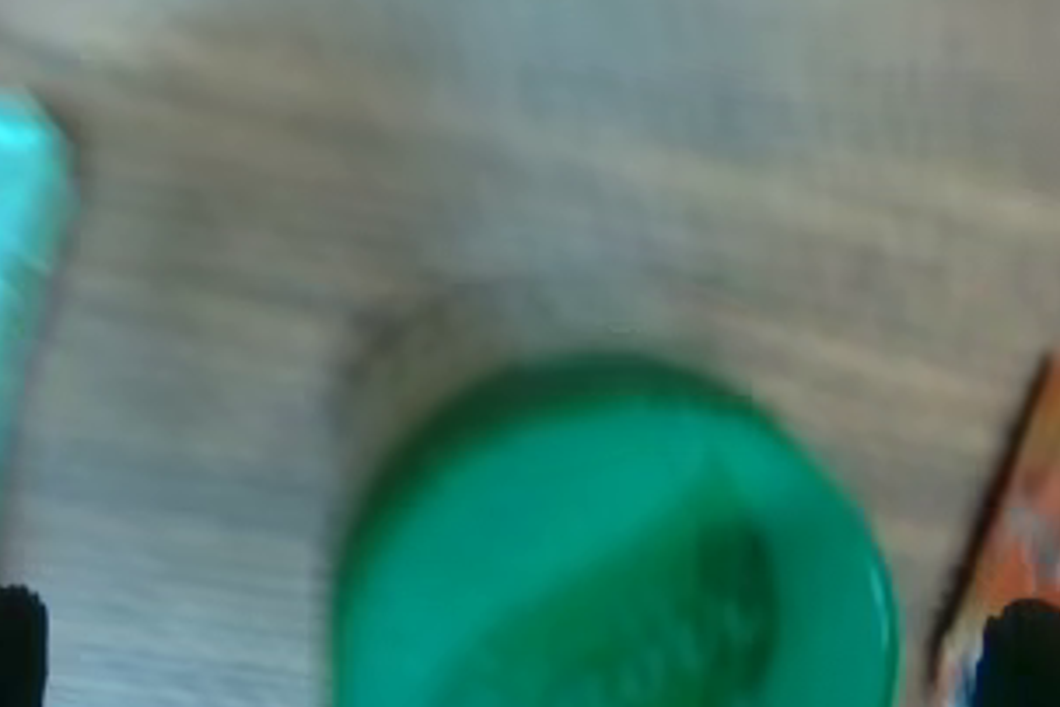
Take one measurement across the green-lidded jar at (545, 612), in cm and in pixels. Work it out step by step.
Actual span ≈ 6.4 cm
Endpoints: (337, 612), (897, 612)
Span in the image = 897 - 337 = 560 px
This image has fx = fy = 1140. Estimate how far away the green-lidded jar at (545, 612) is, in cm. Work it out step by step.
Distance = focal length × actual span / span in the image = 1140 × 6.4 / 560 = 13.0 cm
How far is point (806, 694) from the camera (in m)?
0.13
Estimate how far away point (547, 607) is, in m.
0.12
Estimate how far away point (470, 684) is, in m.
0.12
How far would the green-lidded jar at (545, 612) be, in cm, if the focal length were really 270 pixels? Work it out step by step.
Distance = focal length × actual span / span in the image = 270 × 6.4 / 560 = 3.1 cm
